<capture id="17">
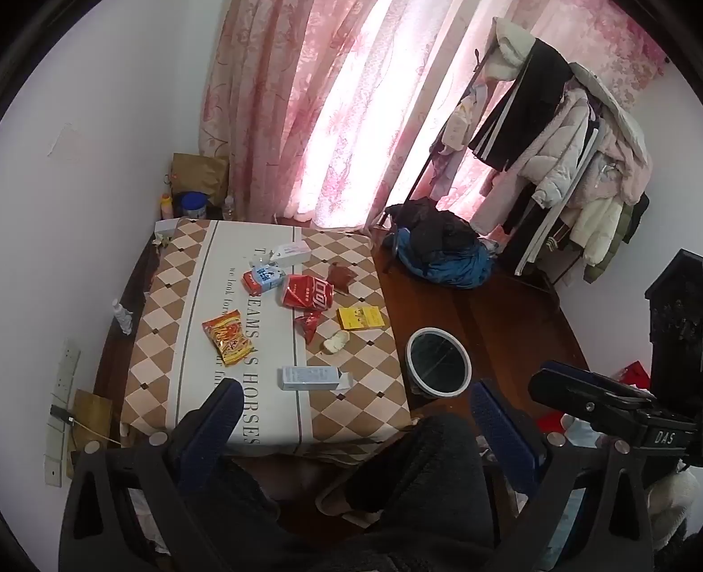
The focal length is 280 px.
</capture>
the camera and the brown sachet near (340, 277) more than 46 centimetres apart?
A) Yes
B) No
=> A
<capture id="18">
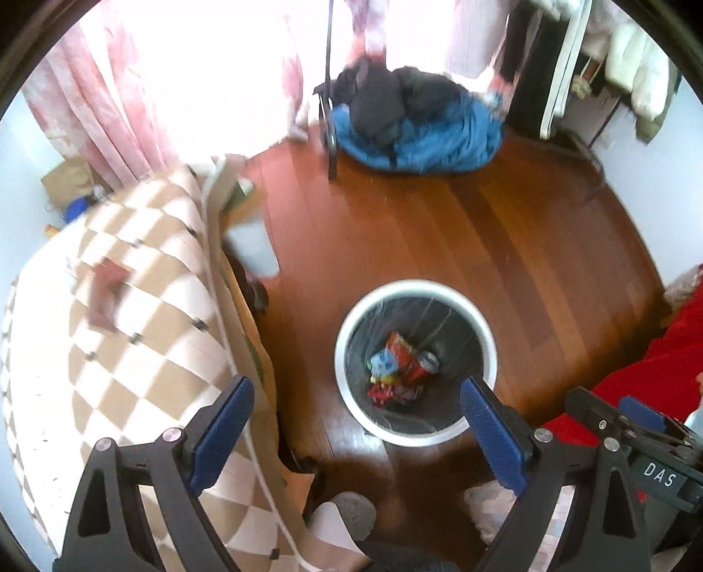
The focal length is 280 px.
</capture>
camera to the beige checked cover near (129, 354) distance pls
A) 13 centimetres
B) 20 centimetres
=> B
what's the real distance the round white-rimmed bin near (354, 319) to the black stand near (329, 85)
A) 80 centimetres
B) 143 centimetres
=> A
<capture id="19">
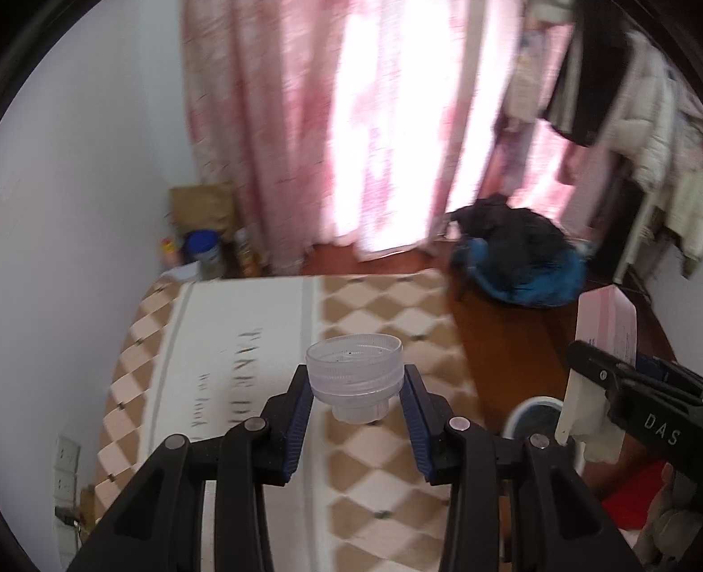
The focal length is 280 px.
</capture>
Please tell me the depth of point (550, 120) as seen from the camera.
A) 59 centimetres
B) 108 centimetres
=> A
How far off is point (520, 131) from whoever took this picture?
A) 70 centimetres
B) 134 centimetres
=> A
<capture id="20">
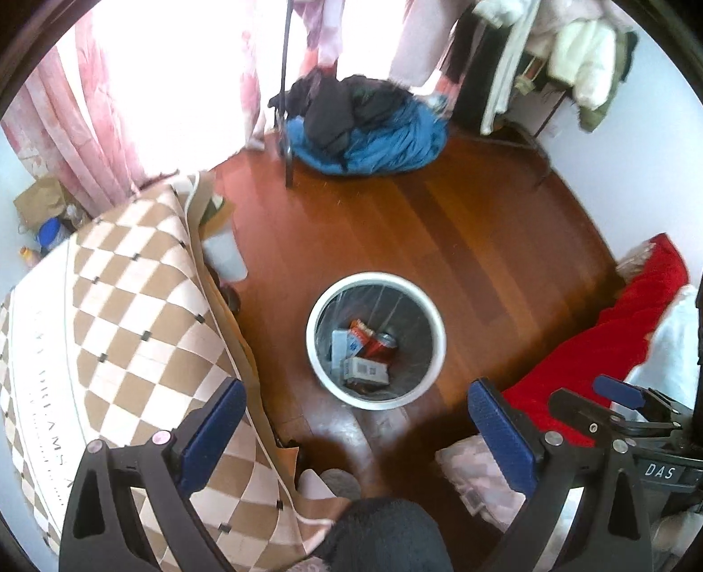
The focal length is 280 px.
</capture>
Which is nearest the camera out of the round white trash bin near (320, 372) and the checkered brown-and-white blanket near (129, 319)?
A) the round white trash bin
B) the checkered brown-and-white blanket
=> B
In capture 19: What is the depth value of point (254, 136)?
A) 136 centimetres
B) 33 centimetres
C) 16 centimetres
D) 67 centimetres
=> D
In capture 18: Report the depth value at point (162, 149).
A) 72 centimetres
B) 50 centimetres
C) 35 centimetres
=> A
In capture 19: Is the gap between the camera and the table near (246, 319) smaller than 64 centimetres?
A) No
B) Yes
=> B
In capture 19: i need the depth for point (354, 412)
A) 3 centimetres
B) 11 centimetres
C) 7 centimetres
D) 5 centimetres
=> B
